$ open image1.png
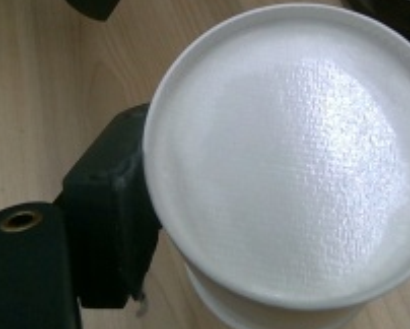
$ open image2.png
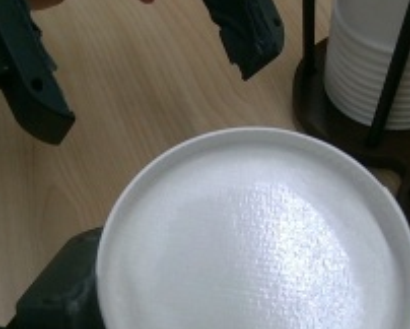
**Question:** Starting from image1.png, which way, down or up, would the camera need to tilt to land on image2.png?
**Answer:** Up.

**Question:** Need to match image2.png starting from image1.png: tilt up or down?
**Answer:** Up.

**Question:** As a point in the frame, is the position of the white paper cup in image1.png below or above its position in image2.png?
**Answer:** Above.

